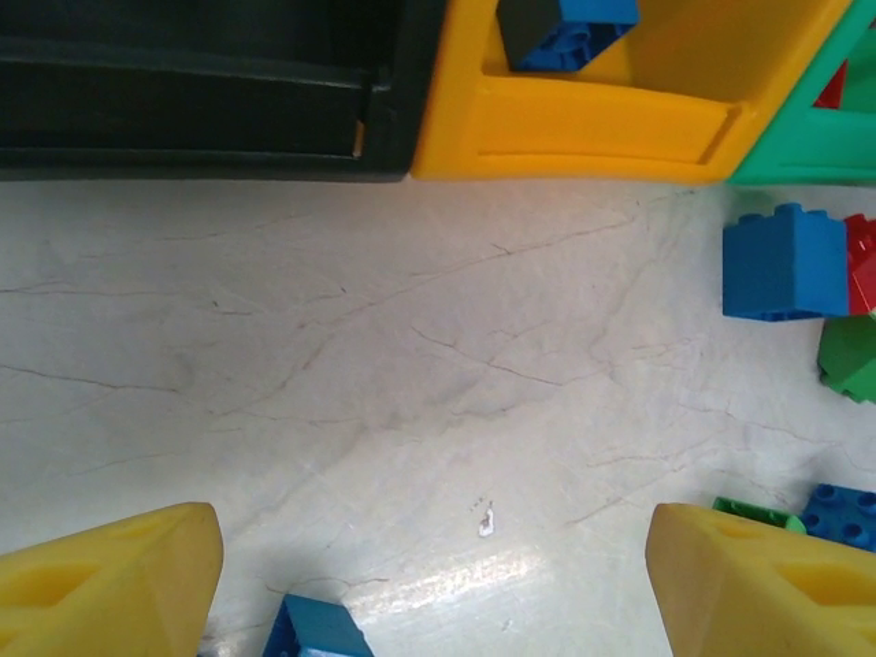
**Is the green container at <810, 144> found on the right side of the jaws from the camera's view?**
yes

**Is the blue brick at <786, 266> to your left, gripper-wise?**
no

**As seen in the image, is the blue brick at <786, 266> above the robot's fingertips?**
yes

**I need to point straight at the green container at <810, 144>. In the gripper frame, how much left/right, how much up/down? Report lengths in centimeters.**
right by 13.8, then up by 4.8

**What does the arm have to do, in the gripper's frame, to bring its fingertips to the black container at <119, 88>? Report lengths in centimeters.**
left by 6.4, then up by 6.9, then forward by 5.1

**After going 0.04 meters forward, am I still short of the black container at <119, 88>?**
yes

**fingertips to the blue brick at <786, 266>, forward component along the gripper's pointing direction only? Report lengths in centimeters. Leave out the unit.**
12.7

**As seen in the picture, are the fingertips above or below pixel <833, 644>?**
above

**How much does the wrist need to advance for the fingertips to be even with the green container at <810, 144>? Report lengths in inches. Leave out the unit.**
5.3

